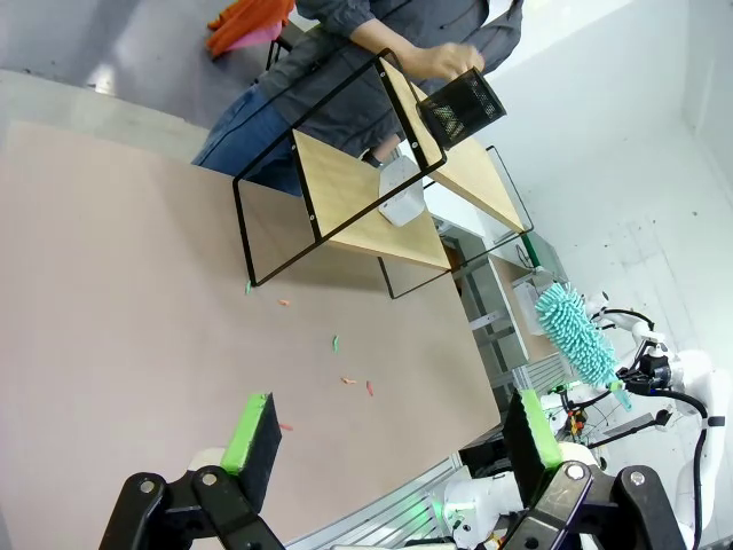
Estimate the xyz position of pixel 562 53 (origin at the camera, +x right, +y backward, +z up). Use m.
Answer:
(1.093, -1.891, 1.269)

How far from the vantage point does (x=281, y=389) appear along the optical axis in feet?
1.96

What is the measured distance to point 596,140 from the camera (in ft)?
9.32

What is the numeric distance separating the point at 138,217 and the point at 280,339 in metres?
0.29

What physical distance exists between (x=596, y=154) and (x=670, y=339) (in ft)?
5.47

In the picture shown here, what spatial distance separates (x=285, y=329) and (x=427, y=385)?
40.6cm

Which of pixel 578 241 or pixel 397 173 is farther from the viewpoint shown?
pixel 578 241

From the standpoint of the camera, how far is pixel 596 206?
10.395ft

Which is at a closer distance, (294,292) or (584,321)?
(294,292)

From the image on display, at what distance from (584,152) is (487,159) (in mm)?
2886

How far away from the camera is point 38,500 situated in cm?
27.5

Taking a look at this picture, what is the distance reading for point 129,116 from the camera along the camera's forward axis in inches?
56.01

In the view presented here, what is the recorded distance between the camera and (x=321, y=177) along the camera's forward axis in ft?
2.05

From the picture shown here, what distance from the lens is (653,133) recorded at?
2.86 metres

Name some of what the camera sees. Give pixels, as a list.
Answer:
- shelf [367,195]

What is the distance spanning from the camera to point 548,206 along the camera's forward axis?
3430 mm

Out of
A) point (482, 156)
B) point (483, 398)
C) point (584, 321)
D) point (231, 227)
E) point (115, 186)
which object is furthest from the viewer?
point (483, 398)

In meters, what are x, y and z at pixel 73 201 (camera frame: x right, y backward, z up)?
(-0.383, -0.442, 0.105)
